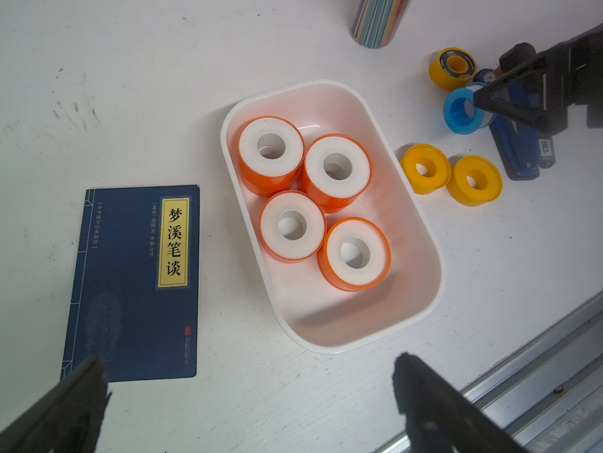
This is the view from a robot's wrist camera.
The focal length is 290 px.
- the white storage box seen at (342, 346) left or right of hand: right
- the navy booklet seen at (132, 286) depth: 11.6 inches
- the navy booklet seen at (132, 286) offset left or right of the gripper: 5.1 inches to the left
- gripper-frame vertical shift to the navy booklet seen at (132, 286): 4.4 inches down
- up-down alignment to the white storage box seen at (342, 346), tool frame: 4.3 inches down
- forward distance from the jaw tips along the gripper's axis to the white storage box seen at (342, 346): 3.8 inches
